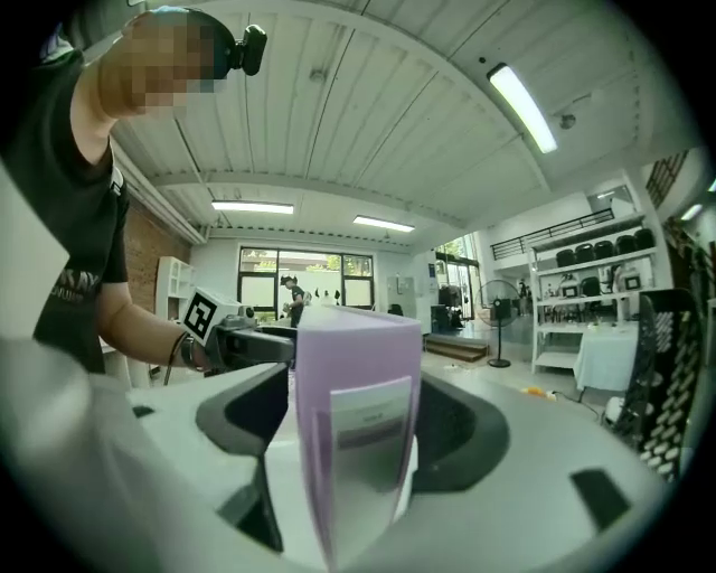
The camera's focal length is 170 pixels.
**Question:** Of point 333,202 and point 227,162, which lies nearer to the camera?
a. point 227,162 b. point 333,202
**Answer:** a

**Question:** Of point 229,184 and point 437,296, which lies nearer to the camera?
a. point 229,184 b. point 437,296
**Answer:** a

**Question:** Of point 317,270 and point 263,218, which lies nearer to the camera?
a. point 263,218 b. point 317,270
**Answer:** a

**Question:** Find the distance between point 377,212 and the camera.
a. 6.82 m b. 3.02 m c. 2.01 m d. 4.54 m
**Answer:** b

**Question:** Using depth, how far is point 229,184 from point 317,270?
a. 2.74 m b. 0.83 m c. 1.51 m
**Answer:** a

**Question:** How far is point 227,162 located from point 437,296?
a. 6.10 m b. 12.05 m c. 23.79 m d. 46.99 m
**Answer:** a

